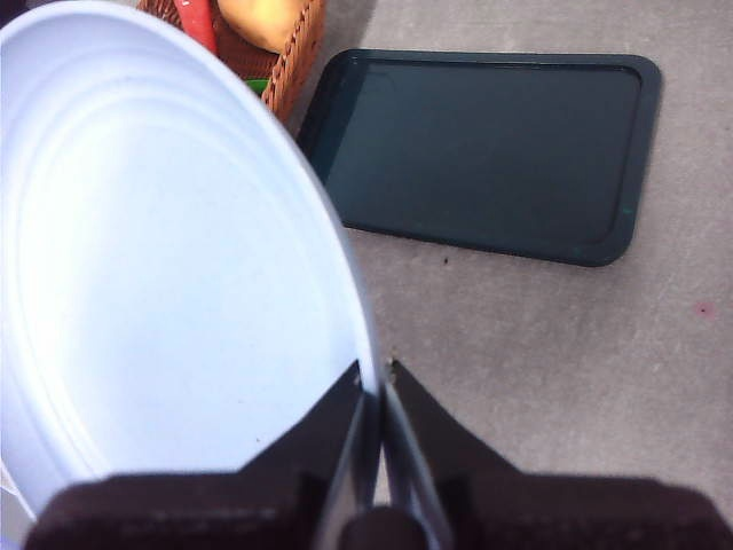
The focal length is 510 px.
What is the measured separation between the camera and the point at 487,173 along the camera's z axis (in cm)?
38.2

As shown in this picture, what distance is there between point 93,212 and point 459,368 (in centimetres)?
23.8

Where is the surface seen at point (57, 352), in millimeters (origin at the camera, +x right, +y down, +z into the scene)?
(-126, 31, 206)

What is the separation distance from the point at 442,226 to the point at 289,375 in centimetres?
24.0

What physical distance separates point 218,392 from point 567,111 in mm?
323

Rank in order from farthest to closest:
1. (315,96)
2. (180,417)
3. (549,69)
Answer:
(315,96), (549,69), (180,417)

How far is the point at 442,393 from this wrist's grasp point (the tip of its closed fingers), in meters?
0.227

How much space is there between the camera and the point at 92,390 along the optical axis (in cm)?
20.4

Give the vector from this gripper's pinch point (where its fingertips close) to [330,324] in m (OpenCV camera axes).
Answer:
(-0.014, -0.015, 0.025)

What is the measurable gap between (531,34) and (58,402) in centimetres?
40.9

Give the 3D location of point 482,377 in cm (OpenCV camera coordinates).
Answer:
(7.0, 6.8, 33.6)

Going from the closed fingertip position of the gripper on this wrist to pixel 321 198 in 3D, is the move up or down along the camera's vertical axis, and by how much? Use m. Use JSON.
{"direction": "up", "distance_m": 0.046}

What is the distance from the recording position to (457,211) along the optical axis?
0.379 metres

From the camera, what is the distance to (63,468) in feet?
0.685

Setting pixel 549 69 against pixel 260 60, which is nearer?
pixel 549 69

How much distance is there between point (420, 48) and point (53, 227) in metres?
0.350

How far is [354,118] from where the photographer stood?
1.441 feet

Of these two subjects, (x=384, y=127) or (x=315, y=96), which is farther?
(x=315, y=96)

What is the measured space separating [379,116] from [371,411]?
358 mm

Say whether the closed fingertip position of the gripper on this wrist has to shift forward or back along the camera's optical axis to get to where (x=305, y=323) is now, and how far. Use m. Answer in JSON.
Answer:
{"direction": "forward", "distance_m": 0.030}

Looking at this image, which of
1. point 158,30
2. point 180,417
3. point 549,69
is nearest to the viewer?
point 158,30

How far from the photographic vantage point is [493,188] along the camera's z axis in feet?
1.236

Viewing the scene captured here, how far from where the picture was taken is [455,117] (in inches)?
16.08

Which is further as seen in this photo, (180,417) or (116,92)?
(180,417)

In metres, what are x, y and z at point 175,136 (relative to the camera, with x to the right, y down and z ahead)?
(-0.062, -0.042, 0.160)

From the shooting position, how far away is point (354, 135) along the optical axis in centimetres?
43.3

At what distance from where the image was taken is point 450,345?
1.148 ft
